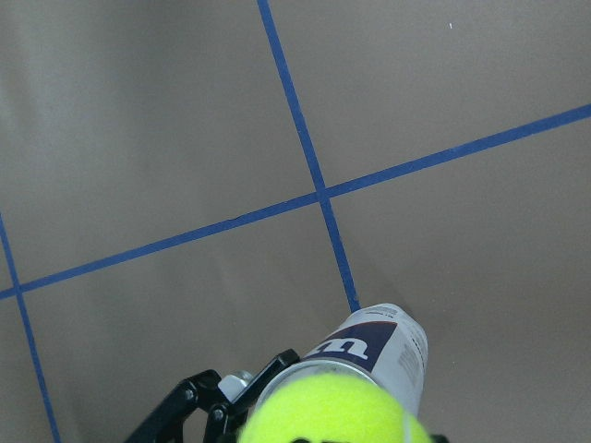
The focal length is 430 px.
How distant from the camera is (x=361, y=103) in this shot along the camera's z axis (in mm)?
394

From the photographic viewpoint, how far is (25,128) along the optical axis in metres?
0.507

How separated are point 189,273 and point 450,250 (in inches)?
10.37

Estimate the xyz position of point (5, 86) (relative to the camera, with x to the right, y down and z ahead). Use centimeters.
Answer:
(-35.1, -16.2, 51.2)

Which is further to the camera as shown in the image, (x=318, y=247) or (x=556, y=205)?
(x=318, y=247)

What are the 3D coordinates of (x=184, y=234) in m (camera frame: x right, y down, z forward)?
(-0.119, 0.016, 0.455)

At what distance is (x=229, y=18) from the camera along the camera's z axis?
42.6 centimetres

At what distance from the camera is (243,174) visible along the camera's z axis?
43.1cm

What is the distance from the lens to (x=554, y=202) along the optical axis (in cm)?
35.3

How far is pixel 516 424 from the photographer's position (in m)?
0.370

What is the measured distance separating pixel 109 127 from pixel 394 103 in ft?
1.015

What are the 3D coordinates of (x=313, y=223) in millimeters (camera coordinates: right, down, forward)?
(17, 4, 413)

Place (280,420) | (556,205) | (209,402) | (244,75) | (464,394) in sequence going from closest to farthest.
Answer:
(280,420) → (209,402) → (556,205) → (464,394) → (244,75)

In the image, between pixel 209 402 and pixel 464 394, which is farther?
pixel 464 394

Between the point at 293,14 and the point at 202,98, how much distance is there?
4.79 inches

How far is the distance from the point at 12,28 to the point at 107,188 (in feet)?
0.764

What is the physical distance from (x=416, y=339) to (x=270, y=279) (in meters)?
0.183

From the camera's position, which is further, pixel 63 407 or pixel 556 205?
pixel 63 407

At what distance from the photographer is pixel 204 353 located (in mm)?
455

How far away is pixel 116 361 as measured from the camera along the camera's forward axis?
0.489 meters

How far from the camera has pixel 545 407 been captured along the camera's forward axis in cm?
36.3

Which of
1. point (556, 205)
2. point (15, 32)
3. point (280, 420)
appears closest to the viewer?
point (280, 420)

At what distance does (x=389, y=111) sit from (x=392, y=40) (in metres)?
0.063
